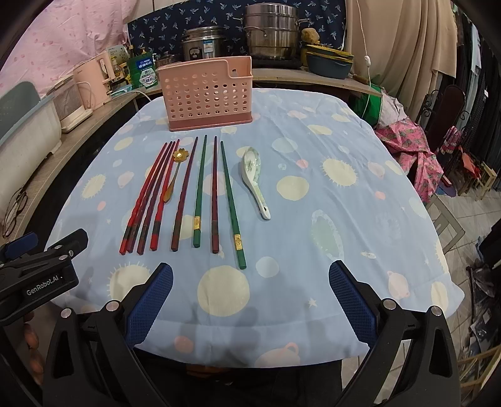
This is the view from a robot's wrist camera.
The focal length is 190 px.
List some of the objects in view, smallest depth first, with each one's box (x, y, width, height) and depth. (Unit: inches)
- green chopstick: [220, 141, 26, 128]; 7.7 in
- red chopstick: [119, 143, 48, 112]; 7.9 in
- red chopstick: [126, 148, 42, 105]; 8.2 in
- red chopstick: [137, 142, 37, 113]; 8.2 in
- red chopstick: [211, 136, 8, 118]; 8.3 in
- red chopstick: [150, 139, 30, 112]; 8.3 in
- red chopstick: [171, 137, 27, 114]; 8.4 in
- green chopstick: [193, 135, 14, 113]; 8.4 in
- white ceramic spoon: [241, 147, 30, 73]; 11.3 in
- gold metal spoon: [163, 148, 26, 55]; 12.1 in
- pink plastic basket: [157, 56, 95, 75]; 12.8 in

